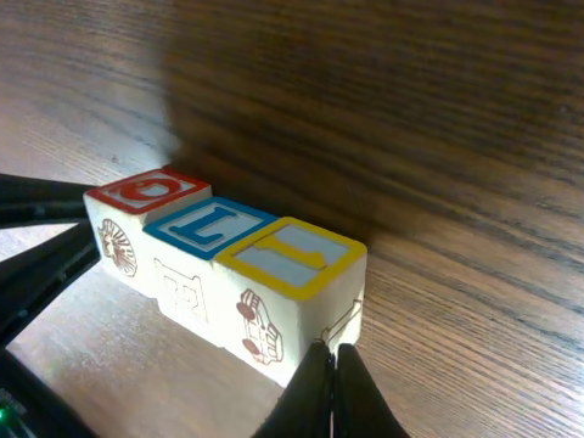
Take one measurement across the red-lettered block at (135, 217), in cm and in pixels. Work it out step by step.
Physical size ≈ 4.0 cm
Opposite edges: (106, 268), (163, 168)
Size in pixels = √((163 − 106)² + (268 − 168)²) = 115 px
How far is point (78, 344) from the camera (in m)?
0.285
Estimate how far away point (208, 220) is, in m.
0.119
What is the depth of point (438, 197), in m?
0.096
